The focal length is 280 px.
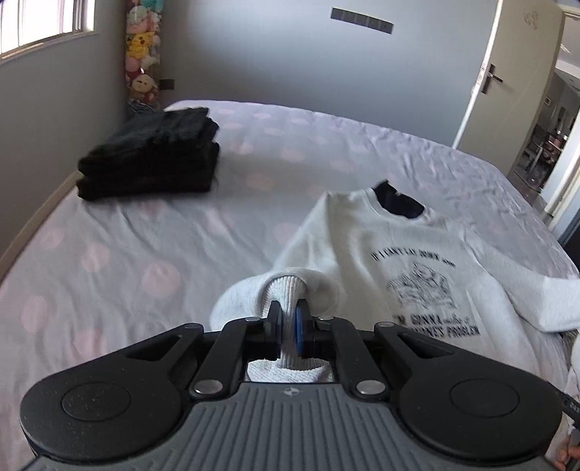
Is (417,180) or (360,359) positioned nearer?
(360,359)

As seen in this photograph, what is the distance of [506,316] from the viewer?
43.2cm

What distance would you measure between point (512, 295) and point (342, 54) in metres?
1.794

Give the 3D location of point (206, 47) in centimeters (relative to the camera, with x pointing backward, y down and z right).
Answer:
(-158.2, -136.0, -59.7)

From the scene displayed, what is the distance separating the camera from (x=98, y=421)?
38 millimetres

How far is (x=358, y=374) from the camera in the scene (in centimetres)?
6.4

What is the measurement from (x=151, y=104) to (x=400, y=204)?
1.932 m

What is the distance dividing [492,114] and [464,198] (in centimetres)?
155.7

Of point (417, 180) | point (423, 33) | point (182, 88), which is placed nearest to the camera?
point (417, 180)

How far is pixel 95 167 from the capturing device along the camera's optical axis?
1.613 feet

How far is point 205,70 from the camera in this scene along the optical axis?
1709 mm

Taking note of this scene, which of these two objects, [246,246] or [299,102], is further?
[299,102]

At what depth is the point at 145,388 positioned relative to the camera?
54 millimetres

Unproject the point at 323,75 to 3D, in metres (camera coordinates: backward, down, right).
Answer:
(-1.716, -1.137, 0.239)

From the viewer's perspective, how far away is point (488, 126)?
1.691m

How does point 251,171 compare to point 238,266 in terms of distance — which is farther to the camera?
point 251,171

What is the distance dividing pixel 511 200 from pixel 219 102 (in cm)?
139.1

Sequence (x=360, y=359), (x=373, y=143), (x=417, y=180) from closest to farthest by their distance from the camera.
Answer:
(x=360, y=359) → (x=417, y=180) → (x=373, y=143)

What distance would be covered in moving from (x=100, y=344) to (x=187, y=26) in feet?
6.797

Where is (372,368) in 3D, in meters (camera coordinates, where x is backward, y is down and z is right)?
(-0.067, 0.037, 0.023)

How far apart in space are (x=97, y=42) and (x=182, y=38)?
0.652 m

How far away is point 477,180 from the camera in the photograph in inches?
38.28

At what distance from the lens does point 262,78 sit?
1751 mm
